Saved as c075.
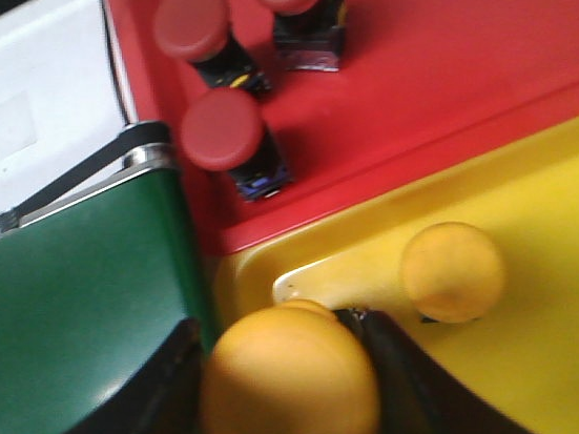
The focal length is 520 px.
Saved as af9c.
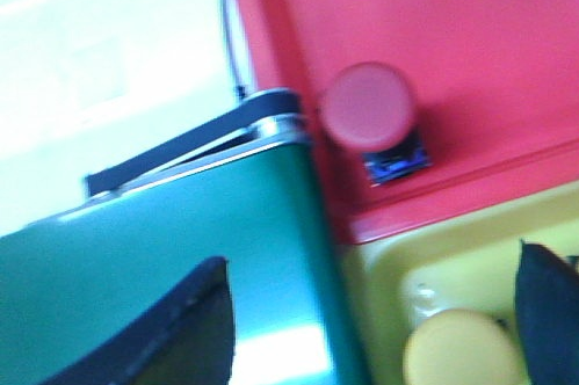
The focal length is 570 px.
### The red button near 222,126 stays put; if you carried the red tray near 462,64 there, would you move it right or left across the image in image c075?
left

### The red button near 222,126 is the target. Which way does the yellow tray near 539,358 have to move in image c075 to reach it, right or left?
left

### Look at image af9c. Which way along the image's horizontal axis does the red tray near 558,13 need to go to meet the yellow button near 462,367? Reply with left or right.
left

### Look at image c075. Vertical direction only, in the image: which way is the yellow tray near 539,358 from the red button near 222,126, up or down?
down

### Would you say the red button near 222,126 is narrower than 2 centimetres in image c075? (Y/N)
N

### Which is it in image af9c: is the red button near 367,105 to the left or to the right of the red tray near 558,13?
left

